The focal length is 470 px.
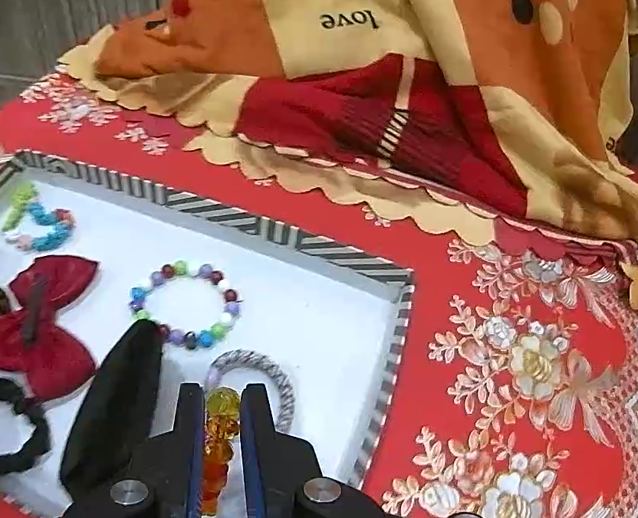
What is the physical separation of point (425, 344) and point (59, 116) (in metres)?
0.41

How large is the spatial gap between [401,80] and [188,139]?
0.21 m

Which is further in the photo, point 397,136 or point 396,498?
point 397,136

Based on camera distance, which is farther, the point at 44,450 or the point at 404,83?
the point at 404,83

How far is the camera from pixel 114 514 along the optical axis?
0.199 ft

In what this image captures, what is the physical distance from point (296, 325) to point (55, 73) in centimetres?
42.0

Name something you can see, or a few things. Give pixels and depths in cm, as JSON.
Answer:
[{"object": "red patterned tablecloth", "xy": [553, 387], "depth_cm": 30.9}]

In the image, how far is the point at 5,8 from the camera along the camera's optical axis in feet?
2.37

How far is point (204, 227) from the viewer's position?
1.098ft

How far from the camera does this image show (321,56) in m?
0.44

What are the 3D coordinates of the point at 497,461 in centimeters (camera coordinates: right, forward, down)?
(12.1, 27.0, 12.6)

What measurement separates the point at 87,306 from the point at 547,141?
0.41 meters

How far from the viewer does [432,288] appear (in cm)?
34.9

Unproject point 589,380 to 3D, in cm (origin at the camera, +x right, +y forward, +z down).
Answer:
(21.5, 31.7, 8.8)

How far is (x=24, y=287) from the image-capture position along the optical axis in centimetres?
28.0

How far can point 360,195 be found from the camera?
393 mm

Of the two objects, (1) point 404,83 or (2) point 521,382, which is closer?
(2) point 521,382

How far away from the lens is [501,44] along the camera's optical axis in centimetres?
40.7
